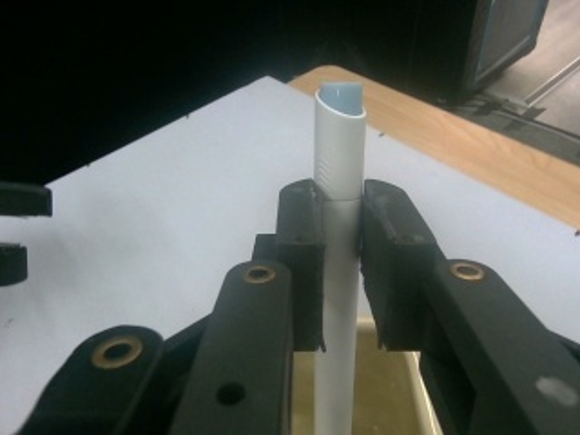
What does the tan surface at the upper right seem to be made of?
Wood

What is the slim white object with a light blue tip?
A pen or marker

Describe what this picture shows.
A black robotic gripper holds a white pen-like object upright above a yellowish container on a white surface, with a wooden edge behind it.

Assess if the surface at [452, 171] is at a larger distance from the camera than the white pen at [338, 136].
yes

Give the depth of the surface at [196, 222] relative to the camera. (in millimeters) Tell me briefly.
Approximately 357 millimetres.

